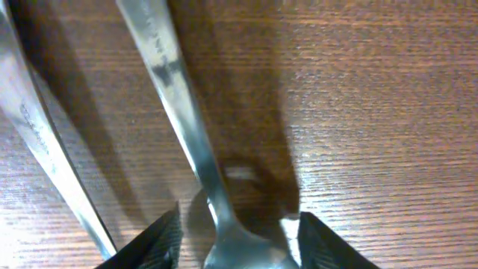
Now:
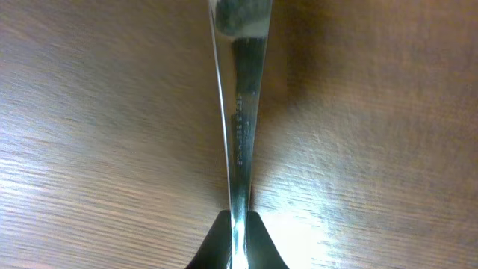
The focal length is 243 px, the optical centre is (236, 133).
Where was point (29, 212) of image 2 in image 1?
out of view
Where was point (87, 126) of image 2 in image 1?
out of view
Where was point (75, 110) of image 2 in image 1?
out of view
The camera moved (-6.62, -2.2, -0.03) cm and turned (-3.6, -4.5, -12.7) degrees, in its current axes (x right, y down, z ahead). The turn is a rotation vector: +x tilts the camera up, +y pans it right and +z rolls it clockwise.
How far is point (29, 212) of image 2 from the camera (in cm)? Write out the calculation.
Same point in image 1: out of view, so can't triangulate
Estimated depth ≈ 10.6 cm
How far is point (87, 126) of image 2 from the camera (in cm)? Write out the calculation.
Same point in image 1: out of view, so can't triangulate
Estimated depth ≈ 9.1 cm
